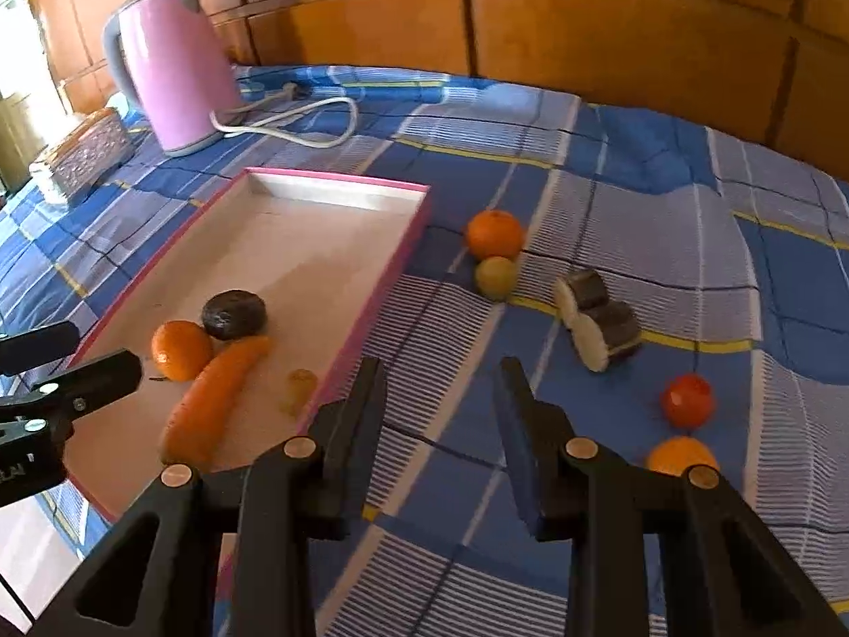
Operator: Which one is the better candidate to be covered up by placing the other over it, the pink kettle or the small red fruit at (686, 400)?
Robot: the small red fruit
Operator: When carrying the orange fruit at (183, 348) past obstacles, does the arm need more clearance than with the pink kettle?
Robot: no
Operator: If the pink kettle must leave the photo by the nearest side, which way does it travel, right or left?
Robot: left
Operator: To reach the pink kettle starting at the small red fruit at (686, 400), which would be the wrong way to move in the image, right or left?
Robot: right
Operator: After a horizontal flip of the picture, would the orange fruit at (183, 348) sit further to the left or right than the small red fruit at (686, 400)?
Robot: right
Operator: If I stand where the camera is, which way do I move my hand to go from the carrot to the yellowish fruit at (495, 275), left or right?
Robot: right
